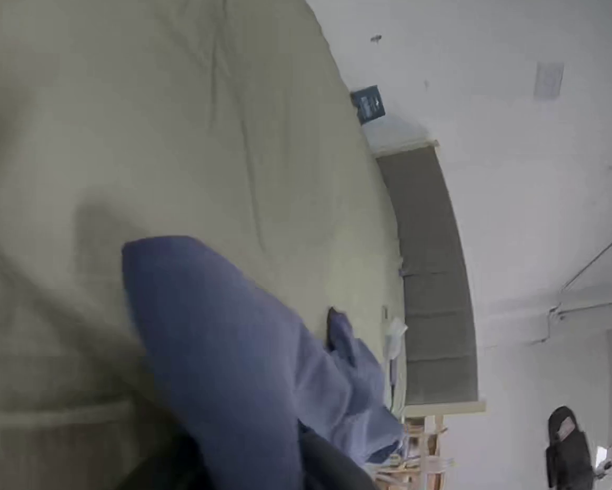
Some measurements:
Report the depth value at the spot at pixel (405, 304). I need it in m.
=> 1.088 m.
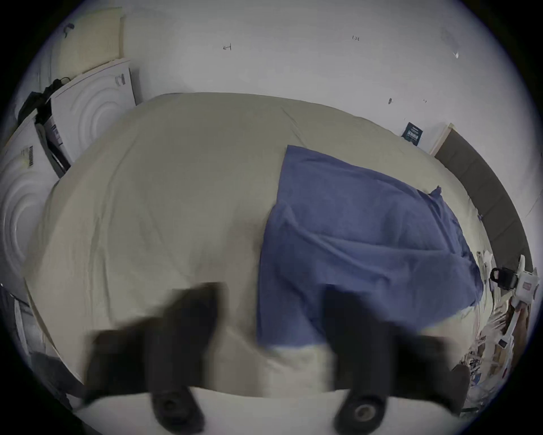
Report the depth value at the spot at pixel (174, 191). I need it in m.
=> 0.222 m.
